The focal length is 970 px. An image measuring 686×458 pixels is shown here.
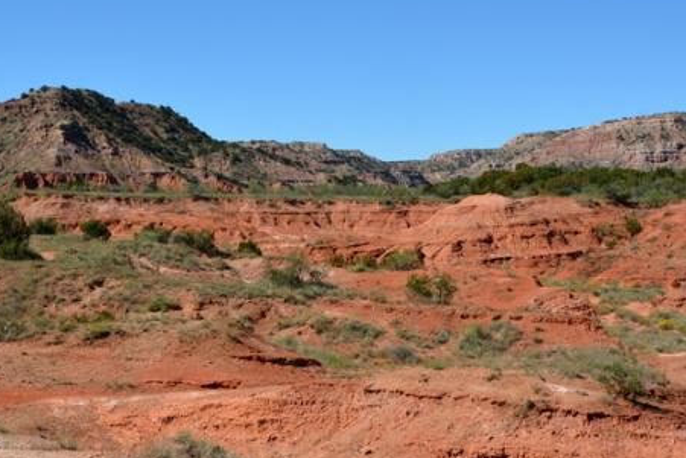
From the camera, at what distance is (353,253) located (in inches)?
2155

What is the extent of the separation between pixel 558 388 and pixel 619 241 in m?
39.0

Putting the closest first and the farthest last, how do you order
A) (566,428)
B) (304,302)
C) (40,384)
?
1. (566,428)
2. (40,384)
3. (304,302)

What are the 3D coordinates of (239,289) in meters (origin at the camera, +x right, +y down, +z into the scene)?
(-3.33, 1.96, 31.07)

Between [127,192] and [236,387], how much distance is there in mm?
56952

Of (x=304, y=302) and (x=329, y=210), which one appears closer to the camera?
(x=304, y=302)

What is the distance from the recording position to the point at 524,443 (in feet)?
54.7

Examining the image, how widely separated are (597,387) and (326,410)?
5.07 metres

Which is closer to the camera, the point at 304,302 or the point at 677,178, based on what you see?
the point at 304,302

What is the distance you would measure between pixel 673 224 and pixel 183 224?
29674 mm

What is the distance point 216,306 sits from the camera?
2867cm

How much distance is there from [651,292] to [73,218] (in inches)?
1546

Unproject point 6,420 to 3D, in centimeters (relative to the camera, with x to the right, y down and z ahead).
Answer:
(-615, 351, 1743)

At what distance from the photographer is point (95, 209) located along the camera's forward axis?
66.4m

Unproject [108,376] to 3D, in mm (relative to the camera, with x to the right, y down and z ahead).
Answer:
(-5352, 3377, 21912)

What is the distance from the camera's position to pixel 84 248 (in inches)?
1682

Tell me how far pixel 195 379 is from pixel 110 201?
4902 centimetres

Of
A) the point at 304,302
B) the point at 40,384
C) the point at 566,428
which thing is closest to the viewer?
the point at 566,428

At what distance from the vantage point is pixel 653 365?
26246 mm

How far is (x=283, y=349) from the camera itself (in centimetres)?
2544

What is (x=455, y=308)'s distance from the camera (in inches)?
1230

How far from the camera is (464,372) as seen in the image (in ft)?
62.2

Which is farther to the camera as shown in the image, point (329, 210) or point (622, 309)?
point (329, 210)
